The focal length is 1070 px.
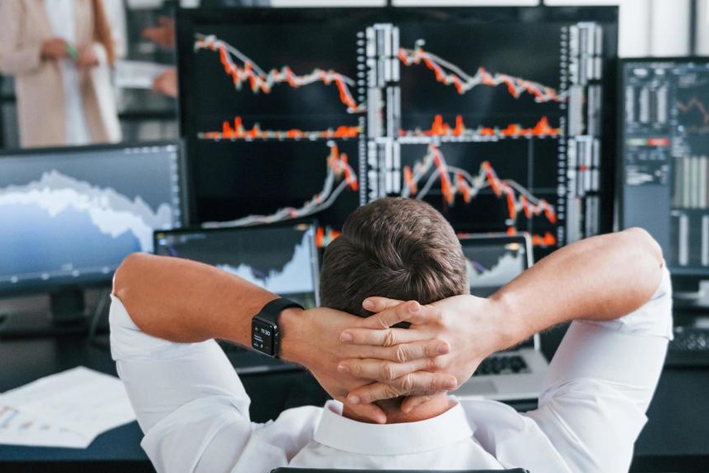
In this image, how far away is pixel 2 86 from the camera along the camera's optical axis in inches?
174

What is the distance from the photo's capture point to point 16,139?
442cm

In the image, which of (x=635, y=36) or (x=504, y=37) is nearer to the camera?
(x=504, y=37)

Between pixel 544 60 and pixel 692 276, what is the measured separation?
1.70ft

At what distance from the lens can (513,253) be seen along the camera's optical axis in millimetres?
1979

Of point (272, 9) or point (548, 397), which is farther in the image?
point (272, 9)

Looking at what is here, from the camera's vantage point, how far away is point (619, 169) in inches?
82.7

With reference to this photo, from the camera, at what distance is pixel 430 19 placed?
2097 mm

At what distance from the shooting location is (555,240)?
7.18 ft

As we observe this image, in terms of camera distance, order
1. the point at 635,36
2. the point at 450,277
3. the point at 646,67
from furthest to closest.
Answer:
the point at 635,36, the point at 646,67, the point at 450,277

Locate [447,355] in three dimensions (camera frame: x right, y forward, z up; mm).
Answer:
(83, 952, -106)

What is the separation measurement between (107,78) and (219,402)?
3.12 meters

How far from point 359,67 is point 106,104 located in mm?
2136

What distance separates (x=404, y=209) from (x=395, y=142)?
116 cm

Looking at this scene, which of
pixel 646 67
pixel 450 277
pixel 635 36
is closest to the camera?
pixel 450 277

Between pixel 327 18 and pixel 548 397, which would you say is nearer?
pixel 548 397

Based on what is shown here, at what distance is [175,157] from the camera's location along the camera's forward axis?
7.03ft

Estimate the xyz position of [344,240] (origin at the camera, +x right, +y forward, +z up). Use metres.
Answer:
(-0.01, 0.99, 0.00)

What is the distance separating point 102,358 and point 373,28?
816 mm

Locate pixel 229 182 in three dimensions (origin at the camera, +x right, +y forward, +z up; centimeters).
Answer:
(-25, 219, 11)

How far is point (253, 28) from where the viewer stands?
6.98 feet

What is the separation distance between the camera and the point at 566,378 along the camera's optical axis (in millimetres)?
1152

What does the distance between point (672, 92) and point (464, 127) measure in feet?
1.36
